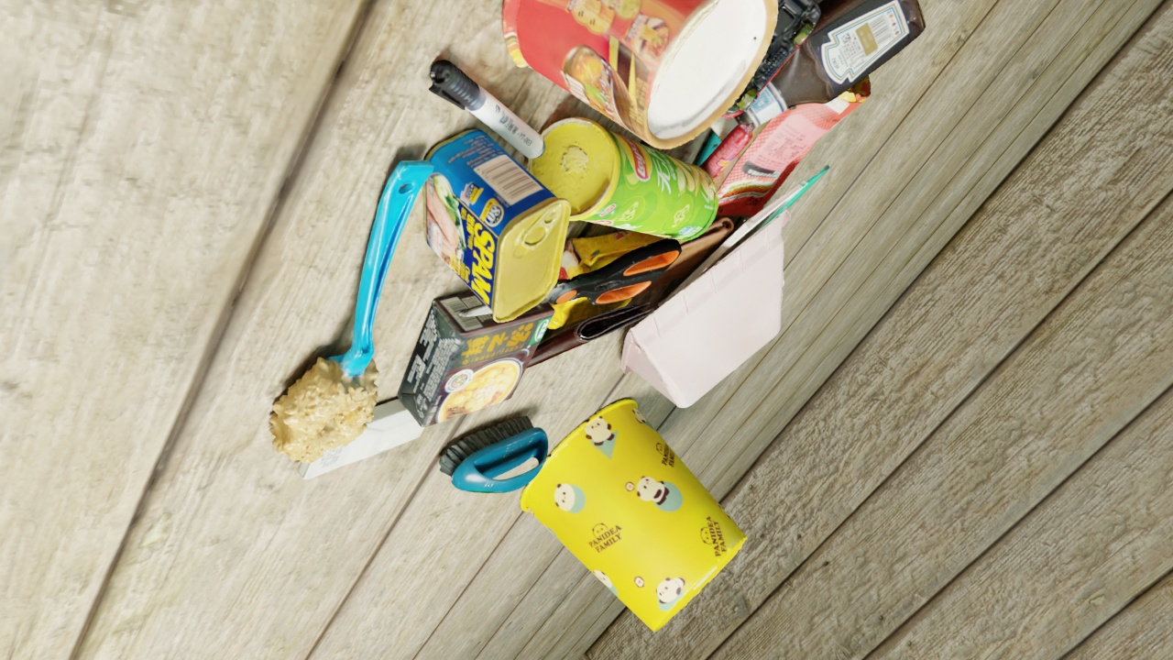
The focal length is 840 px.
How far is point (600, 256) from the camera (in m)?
0.76
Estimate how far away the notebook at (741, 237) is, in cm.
96.6
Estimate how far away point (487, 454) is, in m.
0.88
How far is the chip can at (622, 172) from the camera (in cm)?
67.7
